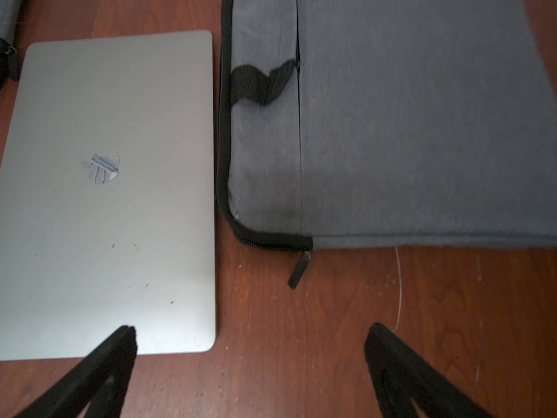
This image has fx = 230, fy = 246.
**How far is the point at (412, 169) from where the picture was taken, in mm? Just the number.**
207

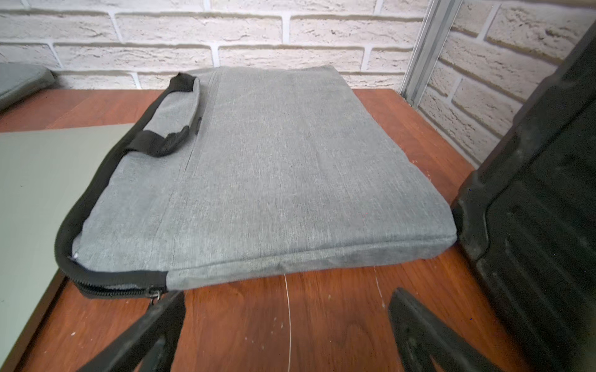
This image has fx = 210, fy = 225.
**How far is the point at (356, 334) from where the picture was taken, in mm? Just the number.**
132

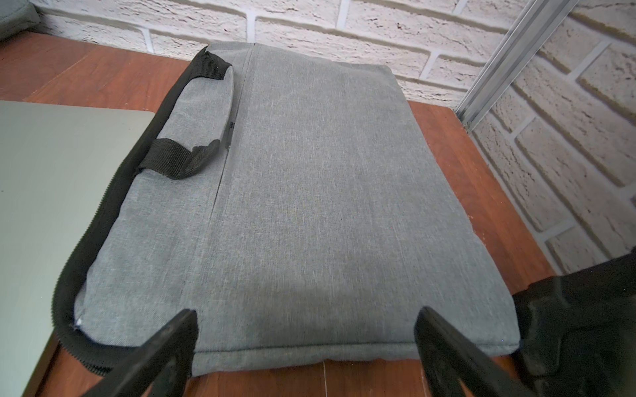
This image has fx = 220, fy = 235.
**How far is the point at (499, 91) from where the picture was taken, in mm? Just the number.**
351

